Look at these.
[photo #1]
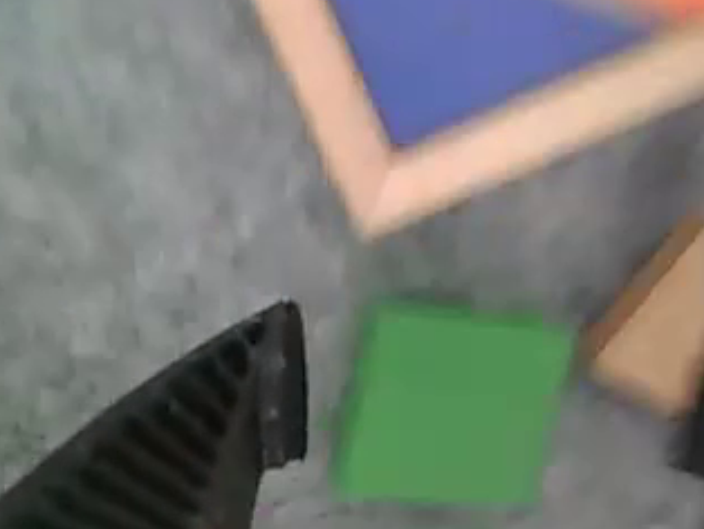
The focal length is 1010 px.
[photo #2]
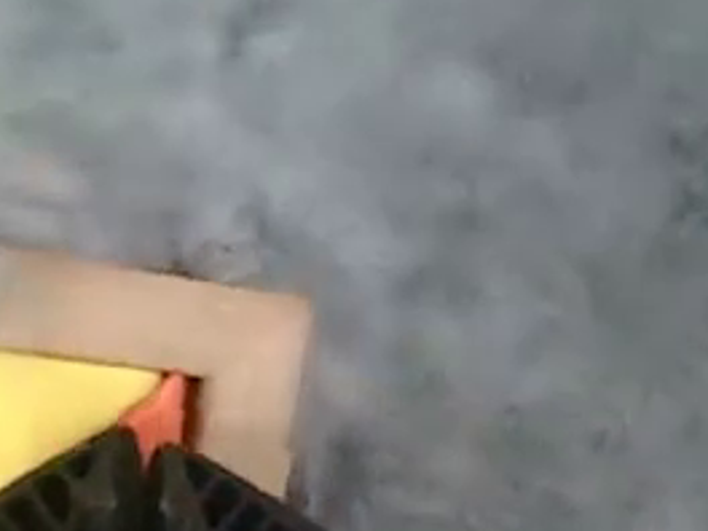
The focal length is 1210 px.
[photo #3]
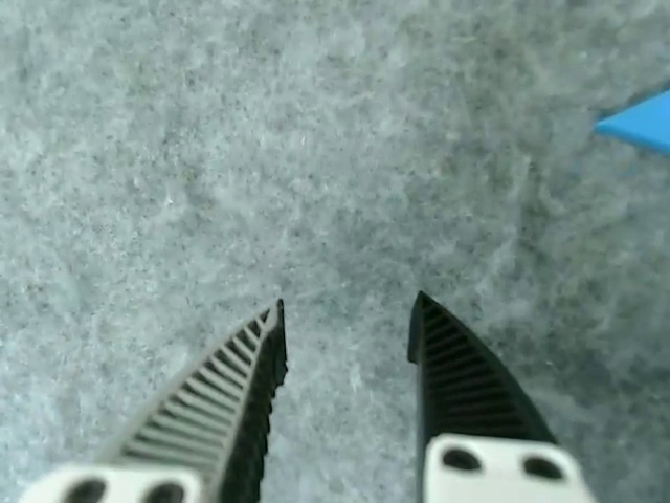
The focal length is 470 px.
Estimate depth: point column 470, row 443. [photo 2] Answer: 14.2cm
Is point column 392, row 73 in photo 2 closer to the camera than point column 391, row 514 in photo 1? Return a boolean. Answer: true
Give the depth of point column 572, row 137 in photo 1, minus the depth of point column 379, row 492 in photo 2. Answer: 2.6cm
